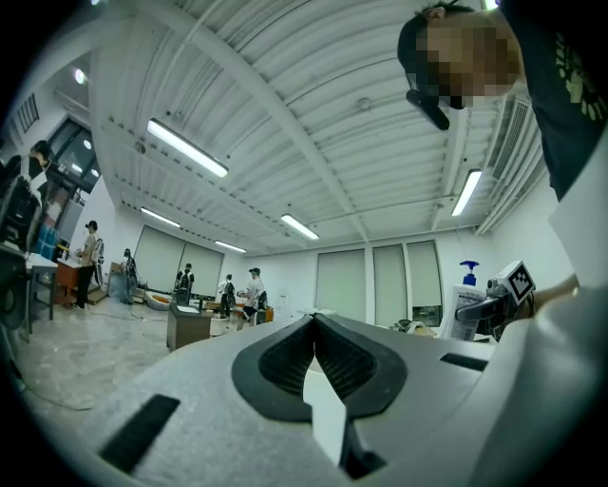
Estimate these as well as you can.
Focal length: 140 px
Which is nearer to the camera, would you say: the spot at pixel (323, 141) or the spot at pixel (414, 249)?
The spot at pixel (323, 141)
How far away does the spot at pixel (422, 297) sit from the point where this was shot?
2.77 metres
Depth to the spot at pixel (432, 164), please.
1.46 metres
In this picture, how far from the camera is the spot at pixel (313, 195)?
2.48 metres
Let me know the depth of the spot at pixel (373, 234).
3.57 metres
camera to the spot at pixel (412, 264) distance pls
3.10 metres
